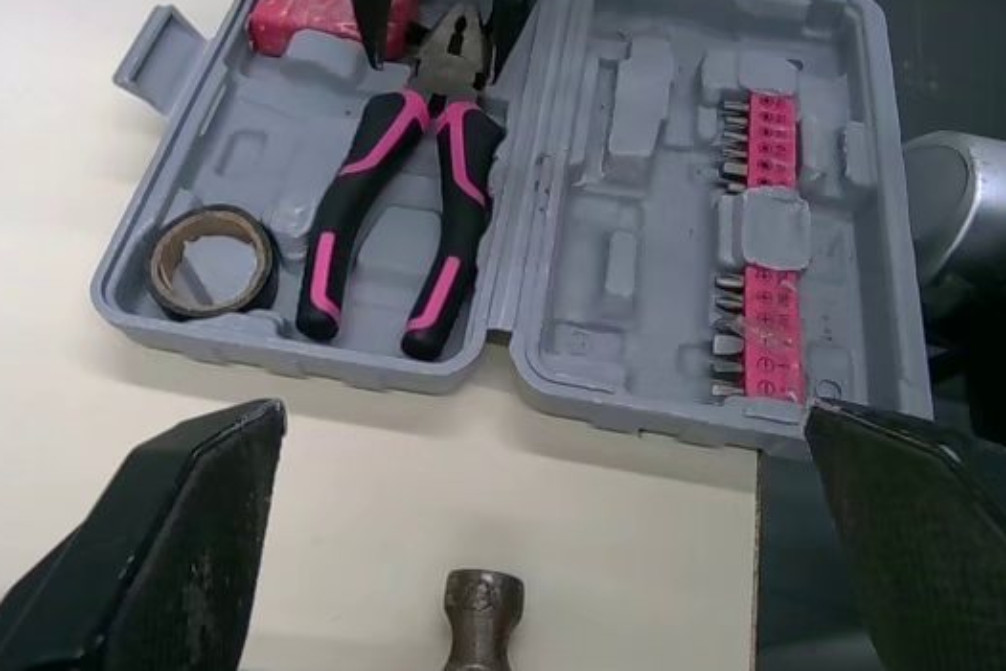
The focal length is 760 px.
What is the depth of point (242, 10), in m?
0.288
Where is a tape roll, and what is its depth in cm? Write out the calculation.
Location: (213, 219)
Endpoints: (148, 272), (274, 249)
Size in the image = sqrt((274 - 148)^2 + (272 - 249)^2) = 128 px
Physical size: about 3.9 cm
Depth = focal length * physical size / size in the image = 760 * 3.9 / 128 = 23.2 cm
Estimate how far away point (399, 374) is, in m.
0.216
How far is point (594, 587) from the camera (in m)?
0.208
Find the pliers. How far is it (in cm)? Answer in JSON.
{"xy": [443, 89], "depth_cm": 27.1}
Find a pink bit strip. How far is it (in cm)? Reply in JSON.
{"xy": [412, 110], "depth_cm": 26.3}
